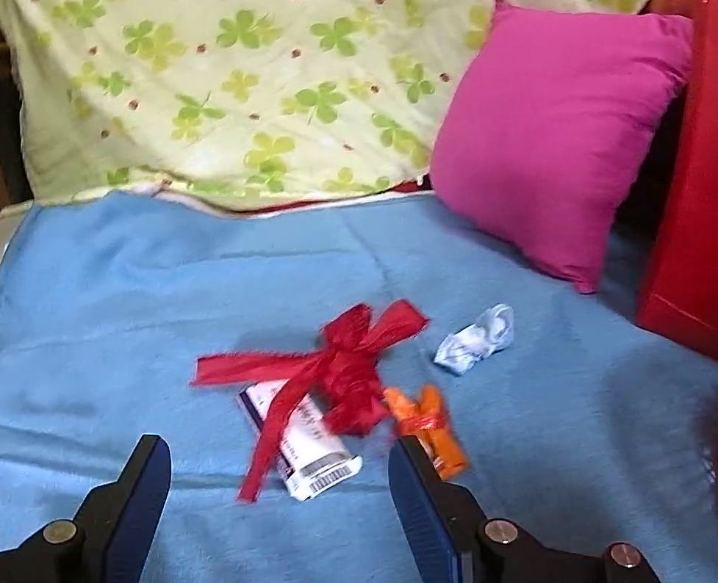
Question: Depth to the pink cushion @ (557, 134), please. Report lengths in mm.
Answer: ~441 millimeters

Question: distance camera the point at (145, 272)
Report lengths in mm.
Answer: ~517 millimeters

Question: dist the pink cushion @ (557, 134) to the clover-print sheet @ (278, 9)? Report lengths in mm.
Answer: ~662 millimeters

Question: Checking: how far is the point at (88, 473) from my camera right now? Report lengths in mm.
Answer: ~260 millimeters

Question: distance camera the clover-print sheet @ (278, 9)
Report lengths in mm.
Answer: ~798 millimeters

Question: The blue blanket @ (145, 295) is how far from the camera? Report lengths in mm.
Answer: ~489 millimeters

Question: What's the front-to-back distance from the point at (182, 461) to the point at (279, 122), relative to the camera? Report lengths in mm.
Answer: ~542 millimeters

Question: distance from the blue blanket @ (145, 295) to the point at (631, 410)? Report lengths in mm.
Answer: ~516 millimeters

